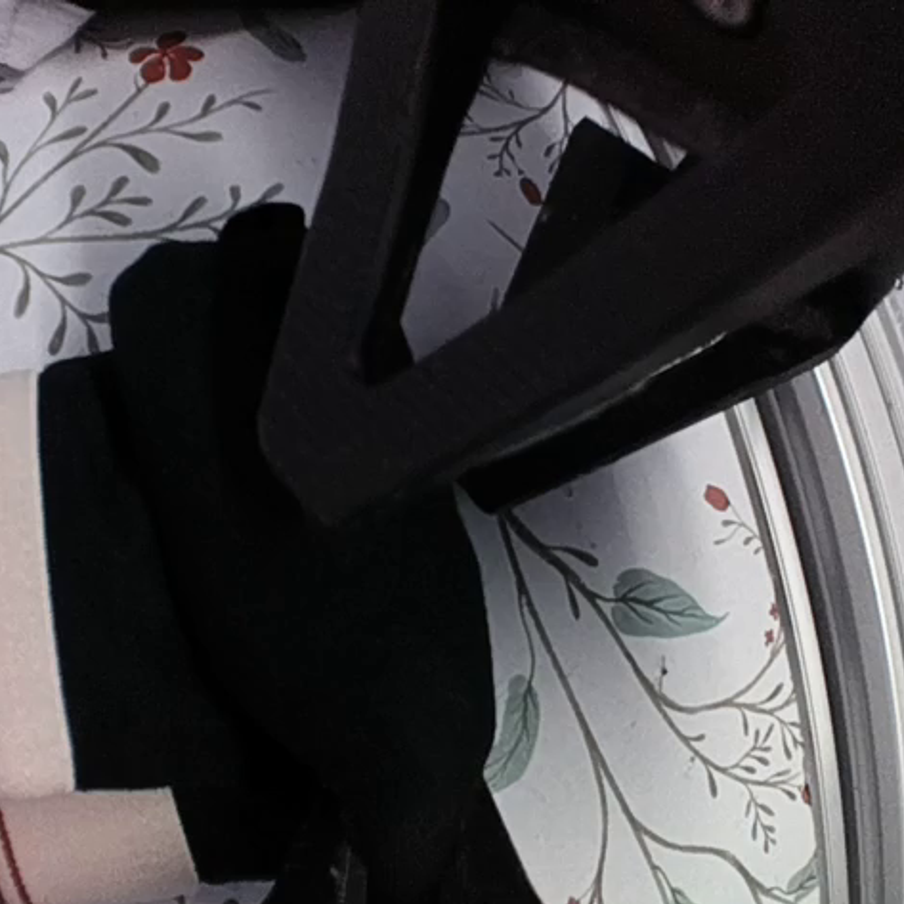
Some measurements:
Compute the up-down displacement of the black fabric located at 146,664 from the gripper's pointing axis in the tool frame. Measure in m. The vertical component of the black fabric located at 146,664's offset from the gripper axis, in the wrist image, is 0.033 m up.
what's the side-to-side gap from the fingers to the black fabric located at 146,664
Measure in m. The left/right gap between the gripper fingers and the black fabric located at 146,664 measures 0.031 m left.
